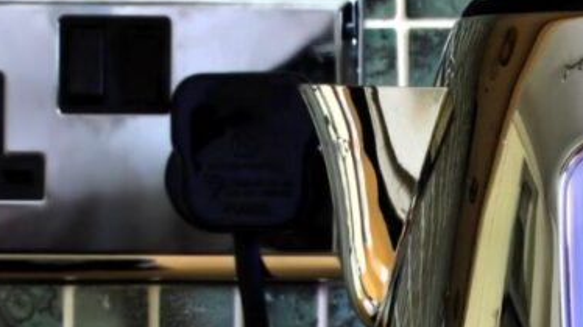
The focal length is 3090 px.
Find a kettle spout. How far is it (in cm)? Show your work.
Location: (374, 175)
Edges: (368, 324), (378, 89)
Apparent size = √((378 - 368)² + (324 - 89)²) = 235 px
True size ≈ 6.6 cm
Depth = focal length × true size / apparent size = 3090 × 6.6 / 235 = 86.8 cm
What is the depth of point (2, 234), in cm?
98.6
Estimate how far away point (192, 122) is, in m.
0.94
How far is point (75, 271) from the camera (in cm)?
98.8
